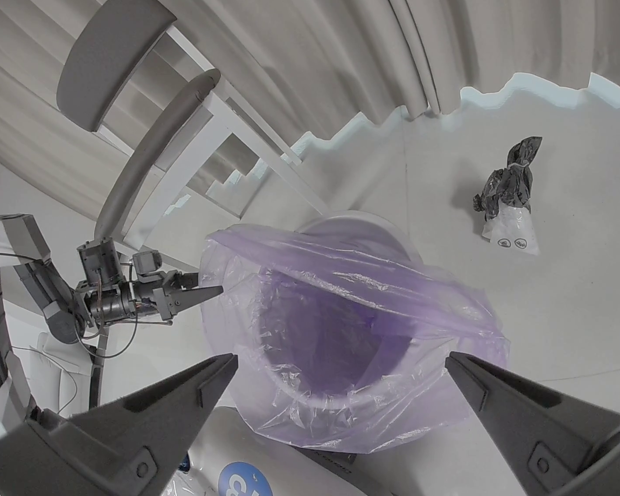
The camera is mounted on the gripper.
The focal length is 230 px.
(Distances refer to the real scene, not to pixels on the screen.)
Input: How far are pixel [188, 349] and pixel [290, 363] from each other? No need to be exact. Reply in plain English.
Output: It comes to 0.76 metres.
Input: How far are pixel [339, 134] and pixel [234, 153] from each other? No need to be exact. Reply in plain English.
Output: It comes to 0.44 metres.
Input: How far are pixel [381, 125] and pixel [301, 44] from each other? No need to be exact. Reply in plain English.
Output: It comes to 0.35 metres.
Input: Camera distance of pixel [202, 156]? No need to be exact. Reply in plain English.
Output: It's about 0.34 metres away.
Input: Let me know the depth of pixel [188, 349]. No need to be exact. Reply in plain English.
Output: Depth: 0.80 metres.
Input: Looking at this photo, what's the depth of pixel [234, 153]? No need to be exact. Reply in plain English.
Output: Somewhere near 0.89 metres.
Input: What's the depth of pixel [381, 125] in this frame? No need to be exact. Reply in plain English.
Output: I'd say 0.66 metres.
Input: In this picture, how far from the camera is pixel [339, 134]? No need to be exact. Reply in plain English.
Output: I'd estimate 0.76 metres.
